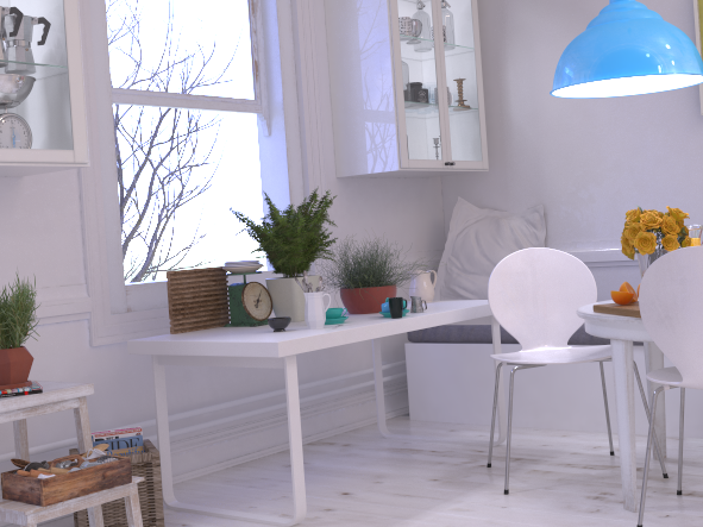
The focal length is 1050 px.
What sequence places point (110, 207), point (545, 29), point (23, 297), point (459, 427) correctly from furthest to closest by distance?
point (545, 29), point (459, 427), point (110, 207), point (23, 297)

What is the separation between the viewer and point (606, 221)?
5.37m

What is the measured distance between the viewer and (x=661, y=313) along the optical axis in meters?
3.08

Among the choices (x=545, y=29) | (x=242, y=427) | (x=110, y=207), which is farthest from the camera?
(x=545, y=29)

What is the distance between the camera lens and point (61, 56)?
3500 millimetres

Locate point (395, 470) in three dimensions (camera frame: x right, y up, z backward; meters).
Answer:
(0.18, -0.82, -4.21)

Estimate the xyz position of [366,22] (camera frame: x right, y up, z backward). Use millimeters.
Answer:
(75, 1166, -5058)

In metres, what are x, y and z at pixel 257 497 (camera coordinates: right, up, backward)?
(-0.35, -0.86, -3.92)

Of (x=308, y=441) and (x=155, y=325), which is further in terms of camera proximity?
(x=308, y=441)

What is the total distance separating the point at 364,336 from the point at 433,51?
6.74ft

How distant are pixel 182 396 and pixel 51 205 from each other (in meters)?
0.99

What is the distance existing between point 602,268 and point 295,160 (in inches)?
66.0

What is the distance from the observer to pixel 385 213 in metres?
5.55

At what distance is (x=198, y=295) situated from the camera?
405 centimetres

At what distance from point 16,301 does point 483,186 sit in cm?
318

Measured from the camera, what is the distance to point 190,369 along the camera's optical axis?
14.6ft

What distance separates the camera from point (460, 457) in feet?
14.3

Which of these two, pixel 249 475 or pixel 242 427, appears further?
pixel 242 427

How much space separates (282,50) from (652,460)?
2.50 meters

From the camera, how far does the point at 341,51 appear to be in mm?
5166

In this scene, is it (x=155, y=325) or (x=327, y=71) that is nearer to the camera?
(x=155, y=325)

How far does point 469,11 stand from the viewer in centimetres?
554

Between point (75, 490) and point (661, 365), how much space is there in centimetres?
225
